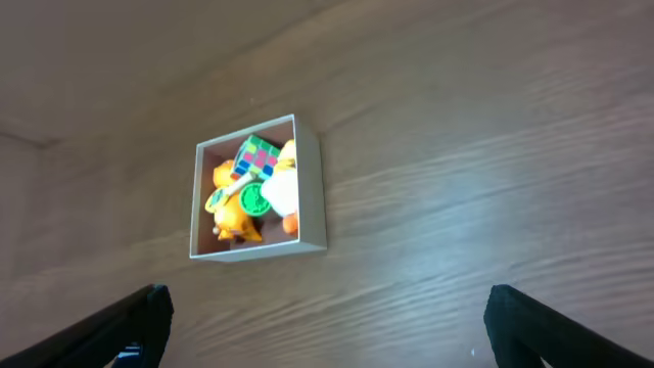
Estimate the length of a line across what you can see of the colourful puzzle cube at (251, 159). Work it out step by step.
True size ≈ 6.0 cm
Edge pixels: (237, 154), (272, 168)
Size in pixels = √((272 - 237)² + (168 - 154)²) = 38 px
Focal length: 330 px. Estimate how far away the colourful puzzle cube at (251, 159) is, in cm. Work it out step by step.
Distance from the camera = focal length · true size / size in pixels = 330 · 6.0 / 38 = 52.1 cm
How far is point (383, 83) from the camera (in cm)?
55.2
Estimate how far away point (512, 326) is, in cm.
8.0
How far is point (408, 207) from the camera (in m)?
0.477
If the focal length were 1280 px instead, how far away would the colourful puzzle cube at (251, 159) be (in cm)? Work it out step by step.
Distance from the camera = focal length · true size / size in pixels = 1280 · 6.0 / 38 = 202.1 cm
